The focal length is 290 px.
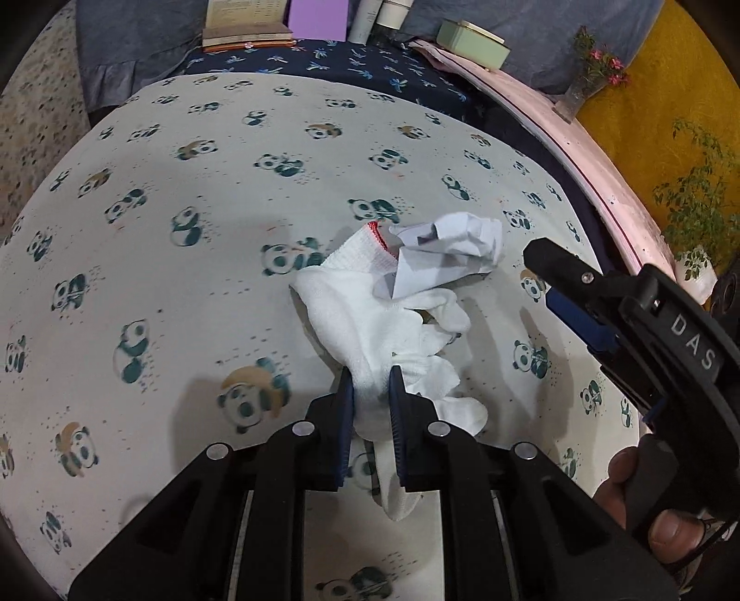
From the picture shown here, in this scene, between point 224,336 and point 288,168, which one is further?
point 288,168

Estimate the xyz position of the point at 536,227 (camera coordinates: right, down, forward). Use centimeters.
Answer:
(17.1, -7.6, 25.3)

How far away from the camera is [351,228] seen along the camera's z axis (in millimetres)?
176

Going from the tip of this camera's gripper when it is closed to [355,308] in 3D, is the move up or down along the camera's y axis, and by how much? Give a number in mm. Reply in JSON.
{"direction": "up", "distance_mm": 31}

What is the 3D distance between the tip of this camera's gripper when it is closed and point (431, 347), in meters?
0.031

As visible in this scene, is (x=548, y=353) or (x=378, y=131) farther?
(x=378, y=131)

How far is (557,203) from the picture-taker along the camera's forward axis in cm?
31.1

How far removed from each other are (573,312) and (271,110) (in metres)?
0.312

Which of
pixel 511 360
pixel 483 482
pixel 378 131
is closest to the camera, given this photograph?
pixel 483 482

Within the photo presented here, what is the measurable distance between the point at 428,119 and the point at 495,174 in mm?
110

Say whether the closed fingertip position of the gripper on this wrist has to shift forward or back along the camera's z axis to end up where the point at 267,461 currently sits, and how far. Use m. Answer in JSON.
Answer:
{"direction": "back", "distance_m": 0.072}

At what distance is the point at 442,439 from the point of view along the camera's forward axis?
0.227ft

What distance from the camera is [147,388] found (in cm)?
10.0

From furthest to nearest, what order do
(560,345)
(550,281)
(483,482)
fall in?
1. (560,345)
2. (550,281)
3. (483,482)

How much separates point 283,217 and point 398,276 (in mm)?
88

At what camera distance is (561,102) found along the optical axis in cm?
69.0

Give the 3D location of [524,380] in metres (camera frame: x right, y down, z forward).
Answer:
(0.100, 0.052, 0.161)

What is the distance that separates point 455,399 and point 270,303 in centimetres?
10.5

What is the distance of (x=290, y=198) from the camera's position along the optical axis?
175mm

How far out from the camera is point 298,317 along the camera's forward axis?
0.458ft

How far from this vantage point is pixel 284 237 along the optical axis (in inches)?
6.25

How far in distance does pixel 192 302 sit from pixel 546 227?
32.4cm

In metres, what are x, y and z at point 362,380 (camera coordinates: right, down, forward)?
(-0.003, 0.033, 0.113)

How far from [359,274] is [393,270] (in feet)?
0.054

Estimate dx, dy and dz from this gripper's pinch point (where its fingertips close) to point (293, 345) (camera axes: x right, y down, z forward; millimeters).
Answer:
(-37, -13, 2)

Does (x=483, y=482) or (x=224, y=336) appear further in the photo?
(x=224, y=336)

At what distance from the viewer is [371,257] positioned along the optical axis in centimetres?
13.0
